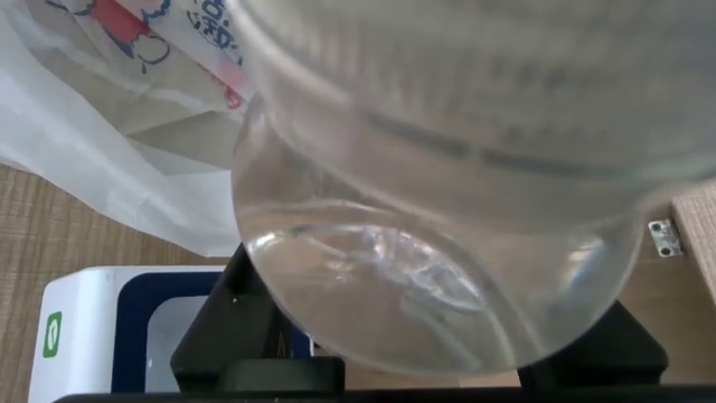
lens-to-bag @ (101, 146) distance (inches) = 6.5
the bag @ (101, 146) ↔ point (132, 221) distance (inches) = 1.6
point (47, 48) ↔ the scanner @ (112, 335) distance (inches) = 7.0
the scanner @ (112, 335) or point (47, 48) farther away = point (47, 48)
